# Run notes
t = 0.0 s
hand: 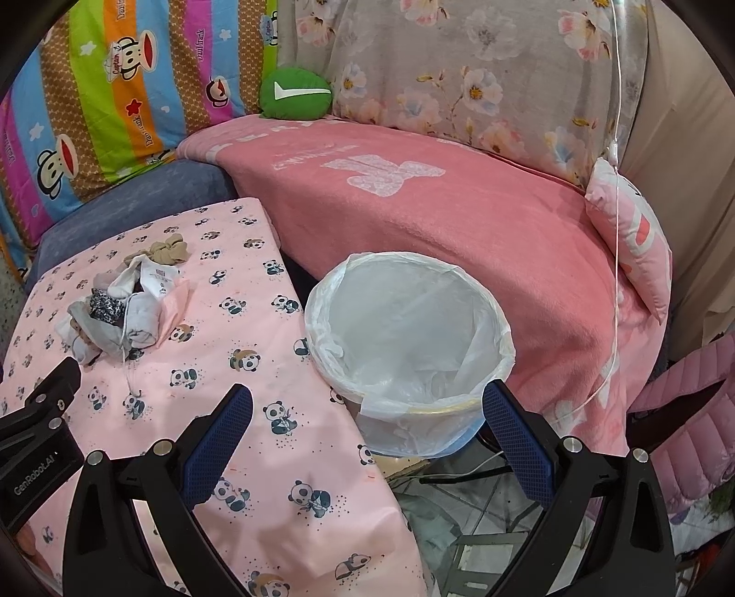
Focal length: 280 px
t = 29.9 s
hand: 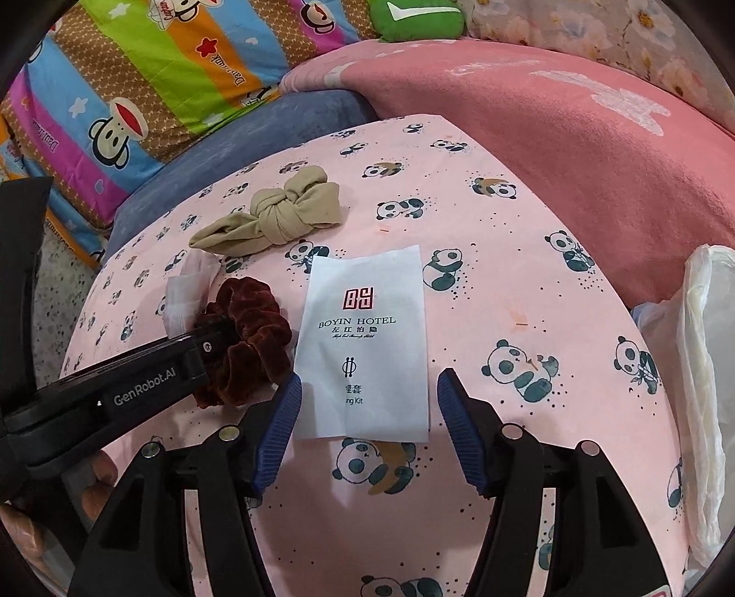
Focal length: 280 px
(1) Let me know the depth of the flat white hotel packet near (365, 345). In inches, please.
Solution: 5.2 inches
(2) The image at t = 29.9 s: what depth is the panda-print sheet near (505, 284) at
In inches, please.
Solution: 5.4 inches
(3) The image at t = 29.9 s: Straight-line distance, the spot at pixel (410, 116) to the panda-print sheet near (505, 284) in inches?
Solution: 11.6 inches
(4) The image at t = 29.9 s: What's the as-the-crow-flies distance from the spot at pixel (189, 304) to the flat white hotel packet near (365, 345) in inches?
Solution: 4.2 inches
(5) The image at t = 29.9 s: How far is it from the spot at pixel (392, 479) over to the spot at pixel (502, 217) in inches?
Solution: 6.4 inches
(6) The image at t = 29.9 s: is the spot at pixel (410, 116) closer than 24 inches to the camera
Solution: yes
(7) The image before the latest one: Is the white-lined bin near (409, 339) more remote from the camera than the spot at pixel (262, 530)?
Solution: yes
